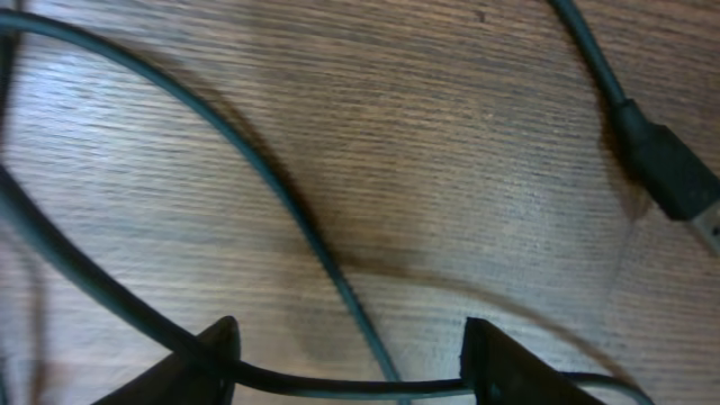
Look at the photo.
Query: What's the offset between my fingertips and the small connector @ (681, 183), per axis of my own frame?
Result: 9.4cm to the right, 3.2cm up, 2.6cm forward.
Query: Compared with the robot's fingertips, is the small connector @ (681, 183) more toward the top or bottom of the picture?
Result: Top.
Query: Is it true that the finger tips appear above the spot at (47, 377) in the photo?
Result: Yes.
